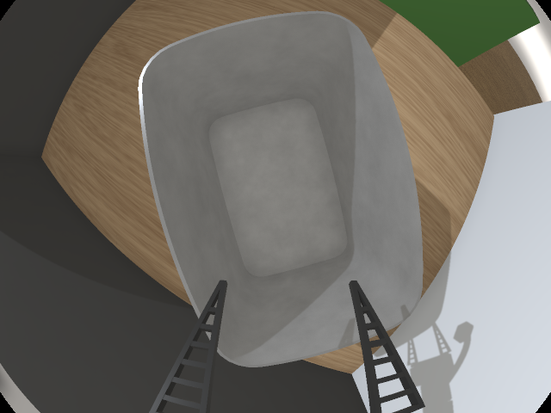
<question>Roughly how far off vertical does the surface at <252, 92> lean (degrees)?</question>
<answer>0</answer>
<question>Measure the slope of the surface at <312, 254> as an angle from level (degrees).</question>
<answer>0</answer>
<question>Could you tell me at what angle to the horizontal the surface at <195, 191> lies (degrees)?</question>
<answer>90</answer>
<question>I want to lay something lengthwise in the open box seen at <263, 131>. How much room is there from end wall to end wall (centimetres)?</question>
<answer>35.9</answer>
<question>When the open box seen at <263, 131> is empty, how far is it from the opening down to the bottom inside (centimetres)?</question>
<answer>25.4</answer>
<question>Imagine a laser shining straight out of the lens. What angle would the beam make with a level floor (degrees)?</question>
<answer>84</answer>
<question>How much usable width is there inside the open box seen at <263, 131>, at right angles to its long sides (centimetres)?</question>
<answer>23.4</answer>
